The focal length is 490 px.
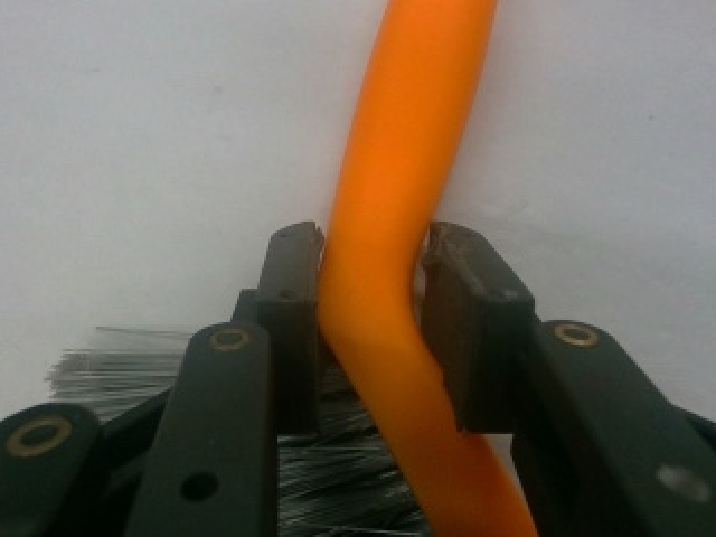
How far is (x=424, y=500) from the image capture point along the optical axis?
8.4 centimetres

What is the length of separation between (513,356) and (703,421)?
0.085 feet

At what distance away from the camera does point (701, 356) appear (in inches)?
4.04

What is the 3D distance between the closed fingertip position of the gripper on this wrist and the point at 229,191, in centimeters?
4.5

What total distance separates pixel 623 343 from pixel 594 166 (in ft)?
0.132

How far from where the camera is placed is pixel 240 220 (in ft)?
0.376

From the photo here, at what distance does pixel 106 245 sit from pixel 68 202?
16mm

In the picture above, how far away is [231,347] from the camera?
0.069 meters

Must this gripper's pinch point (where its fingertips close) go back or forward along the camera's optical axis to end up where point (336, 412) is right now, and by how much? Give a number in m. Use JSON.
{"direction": "back", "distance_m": 0.020}

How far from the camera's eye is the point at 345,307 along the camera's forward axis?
88 millimetres

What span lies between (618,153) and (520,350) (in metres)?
0.065

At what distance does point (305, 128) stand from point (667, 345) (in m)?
0.094

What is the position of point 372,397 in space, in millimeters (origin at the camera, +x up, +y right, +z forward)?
(-23, 2, 86)

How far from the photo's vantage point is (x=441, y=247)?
0.293 ft

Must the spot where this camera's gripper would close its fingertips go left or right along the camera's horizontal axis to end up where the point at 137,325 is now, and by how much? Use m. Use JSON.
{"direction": "left", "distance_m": 0.055}

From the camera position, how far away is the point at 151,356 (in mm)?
108

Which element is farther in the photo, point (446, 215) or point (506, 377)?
point (446, 215)

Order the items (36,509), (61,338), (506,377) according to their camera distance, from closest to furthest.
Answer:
(36,509) → (506,377) → (61,338)

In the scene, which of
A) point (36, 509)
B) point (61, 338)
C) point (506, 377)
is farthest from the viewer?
point (61, 338)

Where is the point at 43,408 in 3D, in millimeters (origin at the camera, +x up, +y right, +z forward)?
(-18, -40, 60)

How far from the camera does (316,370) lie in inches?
2.99

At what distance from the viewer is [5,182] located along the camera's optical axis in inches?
4.73

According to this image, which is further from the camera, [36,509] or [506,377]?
[506,377]

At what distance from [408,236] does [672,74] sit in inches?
3.17

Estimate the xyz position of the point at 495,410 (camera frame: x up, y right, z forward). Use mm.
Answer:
(-23, 22, 79)

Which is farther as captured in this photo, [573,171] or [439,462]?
[573,171]

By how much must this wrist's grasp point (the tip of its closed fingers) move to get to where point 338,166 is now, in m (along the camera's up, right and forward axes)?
(0.033, -0.008, 0.004)
